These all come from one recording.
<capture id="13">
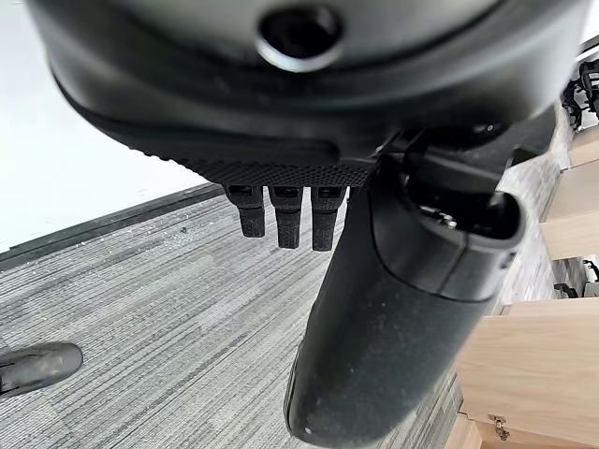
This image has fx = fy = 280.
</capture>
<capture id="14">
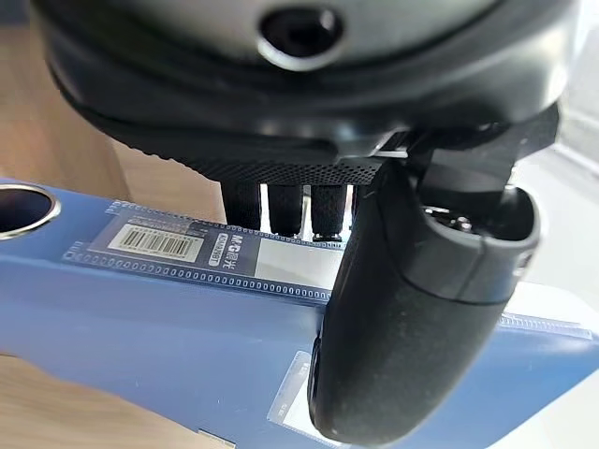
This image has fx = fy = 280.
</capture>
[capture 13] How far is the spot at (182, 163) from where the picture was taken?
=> About 7.0 cm.
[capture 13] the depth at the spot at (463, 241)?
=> Estimated at 5.0 cm.
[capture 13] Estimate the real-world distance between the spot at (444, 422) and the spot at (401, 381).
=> Roughly 135.4 cm.
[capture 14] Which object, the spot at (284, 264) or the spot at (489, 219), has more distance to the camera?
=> The spot at (284, 264) is the farther one.
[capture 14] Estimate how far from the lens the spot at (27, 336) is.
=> 12.3 cm, roughly.
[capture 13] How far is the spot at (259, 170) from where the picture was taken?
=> Roughly 8.2 cm.
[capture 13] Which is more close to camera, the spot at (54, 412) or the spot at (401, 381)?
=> The spot at (401, 381) is closer.
